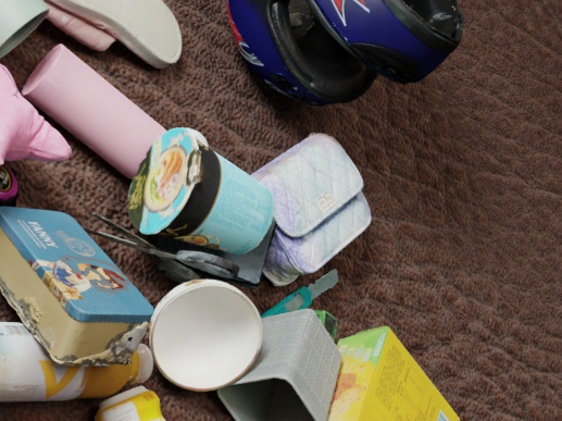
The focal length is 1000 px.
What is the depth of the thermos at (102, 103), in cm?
103.1
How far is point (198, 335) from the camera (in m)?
0.970
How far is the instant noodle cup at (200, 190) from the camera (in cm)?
100.3
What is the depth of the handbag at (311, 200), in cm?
118.4
